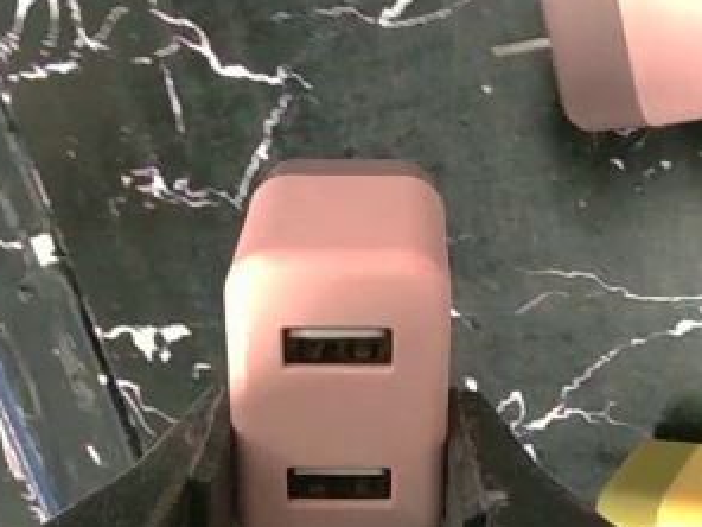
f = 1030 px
[request] From the camera, how far is the spot at x=235, y=281? No need to be exact.
[reply] around 12 centimetres
[request] Less than 70 centimetres between the lens and the spot at x=110, y=105? Yes or no?
[reply] yes
[request] nearer the camera? the spot at x=354, y=136 or the spot at x=143, y=295
[reply] the spot at x=354, y=136
[request] Camera-to-spot at x=314, y=480 range? No need to be exact.
[reply] around 13 centimetres
